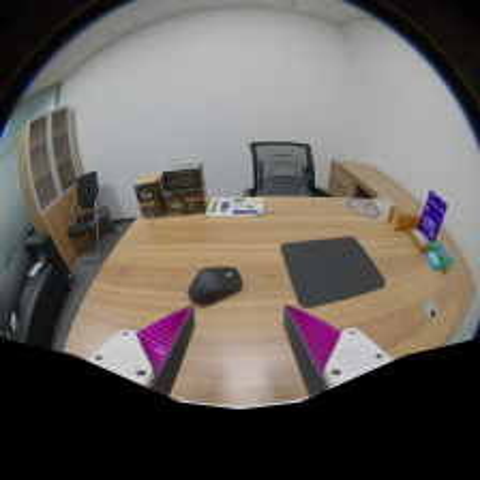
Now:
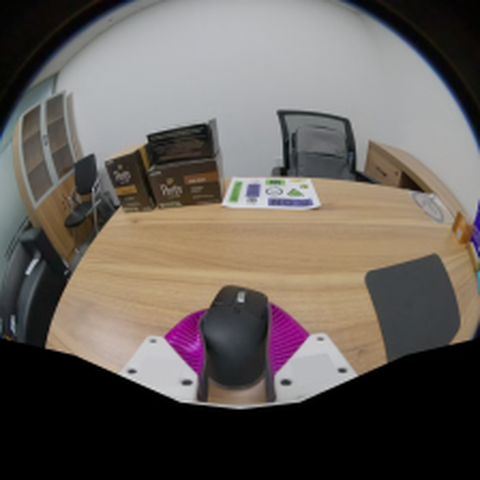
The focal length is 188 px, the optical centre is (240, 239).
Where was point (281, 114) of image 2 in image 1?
[253, 146]
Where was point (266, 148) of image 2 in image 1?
[245, 171]
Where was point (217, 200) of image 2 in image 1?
[203, 211]
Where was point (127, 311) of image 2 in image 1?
[155, 264]
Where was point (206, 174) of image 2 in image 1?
[197, 196]
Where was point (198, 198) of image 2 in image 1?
[192, 210]
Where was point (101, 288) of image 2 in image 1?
[136, 257]
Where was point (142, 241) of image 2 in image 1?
[160, 233]
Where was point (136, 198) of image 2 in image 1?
[153, 209]
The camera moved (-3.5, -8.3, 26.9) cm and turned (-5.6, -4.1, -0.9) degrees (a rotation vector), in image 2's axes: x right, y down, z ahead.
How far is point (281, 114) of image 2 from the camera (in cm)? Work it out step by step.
Match in image 1: (253, 146)
Lens distortion: too large to triangulate
Depth ≈ 76.9 cm
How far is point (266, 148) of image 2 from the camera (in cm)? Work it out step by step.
Match in image 1: (245, 171)
Lens distortion: too large to triangulate
Depth ≈ 142.1 cm
